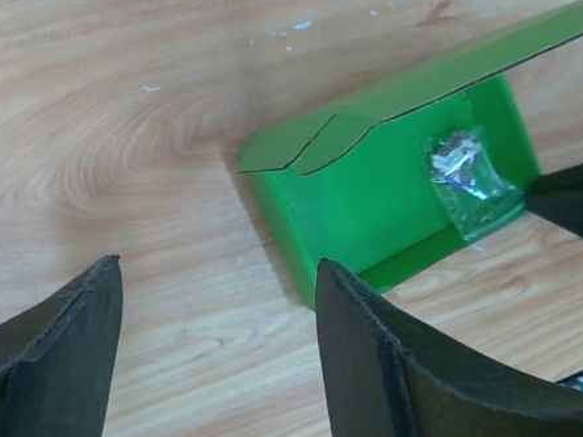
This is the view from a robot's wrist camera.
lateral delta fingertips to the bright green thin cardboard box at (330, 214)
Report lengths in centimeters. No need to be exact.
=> 5 centimeters to the right
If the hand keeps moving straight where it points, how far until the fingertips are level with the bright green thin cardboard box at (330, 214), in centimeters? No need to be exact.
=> 8 centimeters
